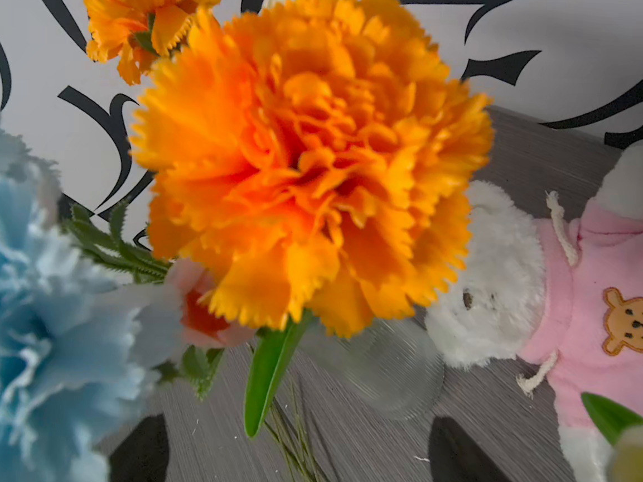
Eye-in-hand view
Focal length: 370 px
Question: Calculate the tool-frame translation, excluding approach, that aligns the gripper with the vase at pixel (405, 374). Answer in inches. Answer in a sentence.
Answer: Move the gripper 2.8 inches right and 5.7 inches down.

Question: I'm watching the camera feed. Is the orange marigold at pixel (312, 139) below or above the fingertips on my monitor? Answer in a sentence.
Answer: In the 2D image, the orange marigold at pixel (312, 139) is above the fingertips.

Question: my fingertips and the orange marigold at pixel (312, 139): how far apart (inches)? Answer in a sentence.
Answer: I estimate 2.7 inches.

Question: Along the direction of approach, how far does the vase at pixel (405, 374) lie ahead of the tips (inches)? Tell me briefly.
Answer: Approximately 6.0 inches.

